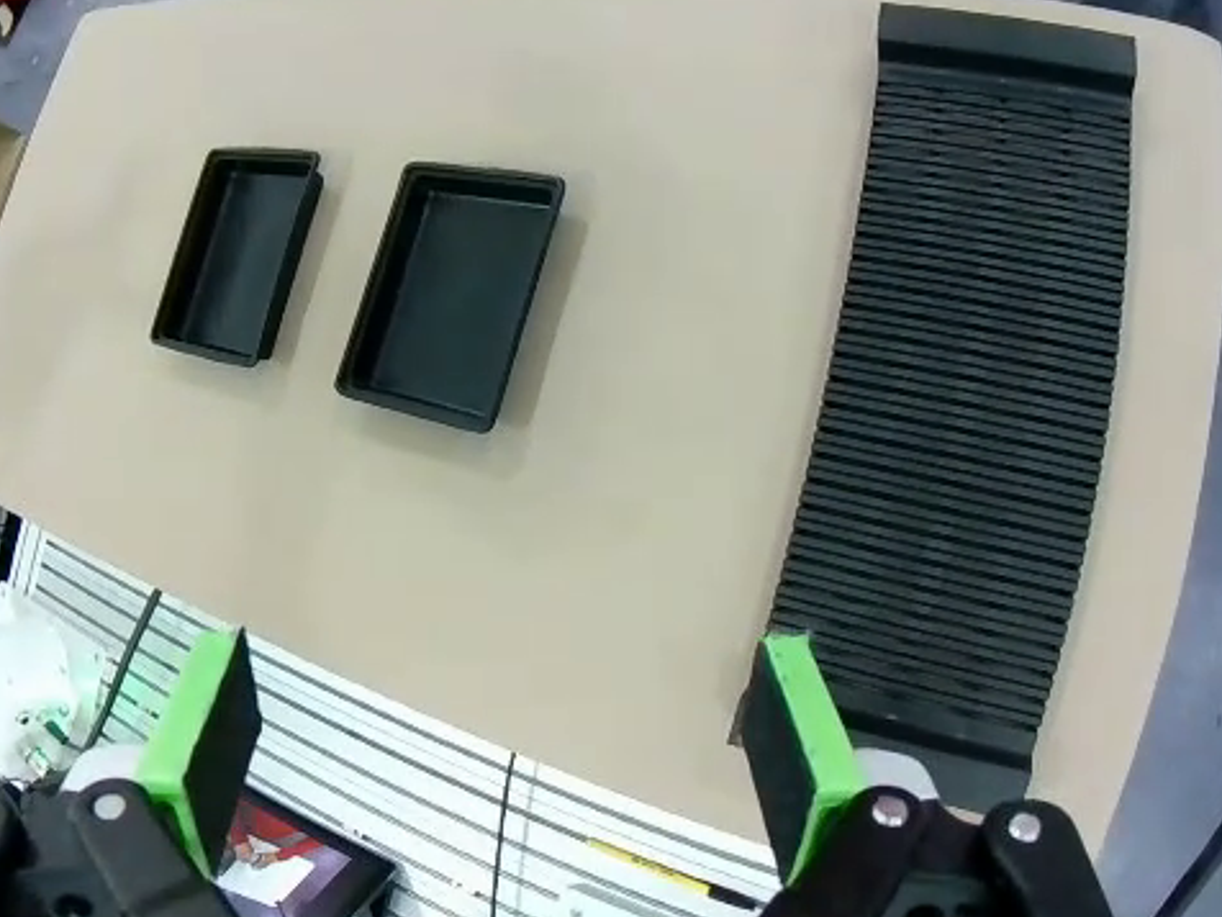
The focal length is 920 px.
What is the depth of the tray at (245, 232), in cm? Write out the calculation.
Actual size: about 19.0 cm
Edge pixels: (207, 354), (269, 150)
Apparent size = sqrt((269 - 207)^2 + (354 - 150)^2) = 213 px
Distance from the camera = focal length * actual size / apparent size = 920 * 19.0 / 213 = 82.1 cm
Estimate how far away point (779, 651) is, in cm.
12.7
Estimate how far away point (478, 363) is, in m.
0.670
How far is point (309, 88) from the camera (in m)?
0.809
